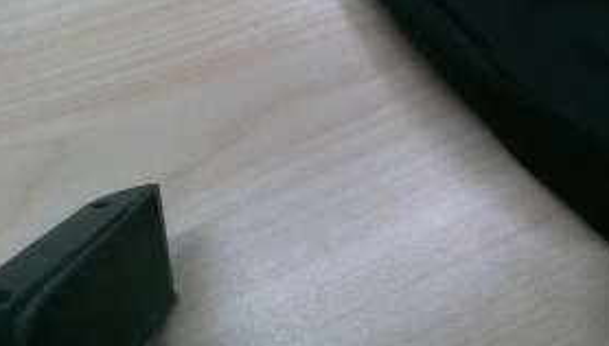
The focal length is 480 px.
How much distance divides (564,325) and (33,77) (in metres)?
0.14

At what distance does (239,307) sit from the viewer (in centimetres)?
10.2

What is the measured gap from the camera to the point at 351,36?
13.4cm

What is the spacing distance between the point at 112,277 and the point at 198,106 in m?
0.06

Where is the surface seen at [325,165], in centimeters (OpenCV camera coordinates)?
(0.5, -0.2, 11.6)

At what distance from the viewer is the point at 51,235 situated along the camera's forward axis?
0.238 ft

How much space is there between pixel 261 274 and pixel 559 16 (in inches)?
3.65

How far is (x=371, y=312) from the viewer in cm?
9.9

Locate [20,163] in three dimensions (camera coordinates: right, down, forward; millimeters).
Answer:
(-69, -2, 123)

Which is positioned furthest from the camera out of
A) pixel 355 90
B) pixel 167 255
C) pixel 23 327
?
pixel 355 90

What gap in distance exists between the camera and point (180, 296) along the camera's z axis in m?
0.10

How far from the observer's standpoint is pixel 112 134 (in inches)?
4.92

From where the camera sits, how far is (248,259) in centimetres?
10.7

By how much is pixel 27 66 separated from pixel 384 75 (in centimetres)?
9.8

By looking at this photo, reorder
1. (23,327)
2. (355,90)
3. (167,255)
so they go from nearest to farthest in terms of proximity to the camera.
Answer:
1. (23,327)
2. (167,255)
3. (355,90)

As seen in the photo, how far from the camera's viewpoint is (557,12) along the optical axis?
110mm

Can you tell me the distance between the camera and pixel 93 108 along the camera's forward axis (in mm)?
129

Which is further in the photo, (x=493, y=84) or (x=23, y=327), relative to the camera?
(x=493, y=84)

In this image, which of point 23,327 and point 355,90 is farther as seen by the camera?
point 355,90

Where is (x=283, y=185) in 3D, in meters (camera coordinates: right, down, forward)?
(-0.005, 0.003, 0.114)

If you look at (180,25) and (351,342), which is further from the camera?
(180,25)
